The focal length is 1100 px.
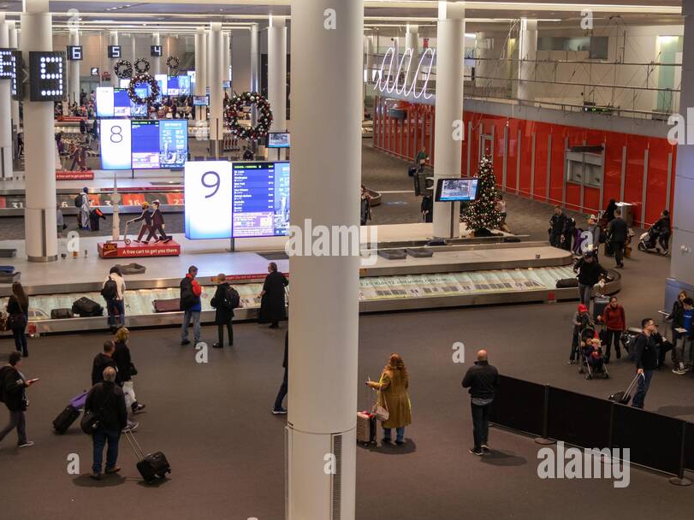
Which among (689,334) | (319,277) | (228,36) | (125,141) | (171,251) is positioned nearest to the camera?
(319,277)

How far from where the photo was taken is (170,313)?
2005 cm

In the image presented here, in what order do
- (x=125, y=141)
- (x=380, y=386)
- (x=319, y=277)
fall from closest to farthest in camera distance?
(x=319, y=277) < (x=380, y=386) < (x=125, y=141)

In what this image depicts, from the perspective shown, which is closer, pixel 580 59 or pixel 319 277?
pixel 319 277

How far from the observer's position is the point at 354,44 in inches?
331

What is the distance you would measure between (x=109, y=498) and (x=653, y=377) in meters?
9.27

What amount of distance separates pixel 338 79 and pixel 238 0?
64.5 ft

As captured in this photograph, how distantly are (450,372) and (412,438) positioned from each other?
10.7 ft

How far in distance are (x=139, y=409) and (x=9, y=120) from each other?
27268mm

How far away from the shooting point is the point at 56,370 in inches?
659

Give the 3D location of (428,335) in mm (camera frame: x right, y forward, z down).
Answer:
(1440, 19531, 1344)

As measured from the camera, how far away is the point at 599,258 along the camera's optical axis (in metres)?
27.7

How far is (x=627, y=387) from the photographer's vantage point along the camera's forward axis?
16245 millimetres

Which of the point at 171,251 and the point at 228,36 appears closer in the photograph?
the point at 171,251

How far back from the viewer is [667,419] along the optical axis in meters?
12.7

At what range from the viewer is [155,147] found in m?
34.3

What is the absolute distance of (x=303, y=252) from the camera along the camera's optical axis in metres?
8.58

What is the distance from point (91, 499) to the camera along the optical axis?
11.7m

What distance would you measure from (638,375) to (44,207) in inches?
533

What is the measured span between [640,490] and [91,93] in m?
69.4

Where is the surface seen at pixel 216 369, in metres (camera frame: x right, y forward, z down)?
(-2.03, 17.07, 1.70)

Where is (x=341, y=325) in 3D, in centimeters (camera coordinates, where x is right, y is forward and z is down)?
(-5, 873, 52)

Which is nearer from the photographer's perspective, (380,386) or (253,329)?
(380,386)
